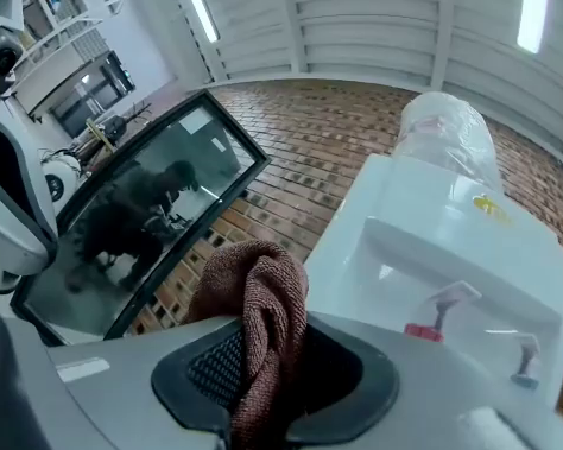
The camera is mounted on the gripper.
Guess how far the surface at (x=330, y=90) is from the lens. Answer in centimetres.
125.0 centimetres
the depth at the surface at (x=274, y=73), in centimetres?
192.9 centimetres
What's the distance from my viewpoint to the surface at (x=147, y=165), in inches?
18.4 inches
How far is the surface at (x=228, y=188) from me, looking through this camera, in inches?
23.5 inches
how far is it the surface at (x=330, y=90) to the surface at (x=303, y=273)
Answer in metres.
1.664 metres
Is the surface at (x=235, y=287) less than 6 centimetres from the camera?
no
